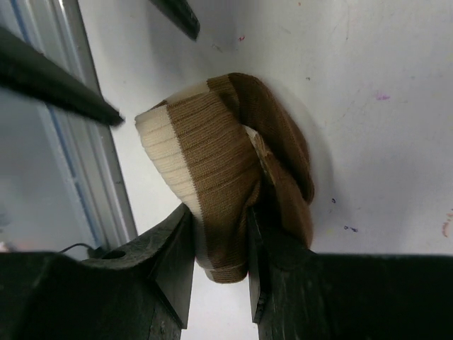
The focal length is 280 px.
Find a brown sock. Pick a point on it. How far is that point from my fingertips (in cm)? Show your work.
Where the fingertips would meet: pixel (222, 203), depth ~ 14.9 cm
Brown sock: pixel (197, 134), depth ~ 11.1 cm
Ahead = object depth - fingertip depth = 11.1 - 14.9 = -3.8 cm
Right of the fingertips ~ -0.9 cm
Down from the fingertips ~ -3.2 cm
Total distance = sqrt(ahead**2 + right**2 + down**2) = sqrt((-3.8)**2 + (-0.9)**2 + (-3.2)**2) = 5.0 cm
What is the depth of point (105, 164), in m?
0.24
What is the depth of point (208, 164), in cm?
11.2
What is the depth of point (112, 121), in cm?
10.3
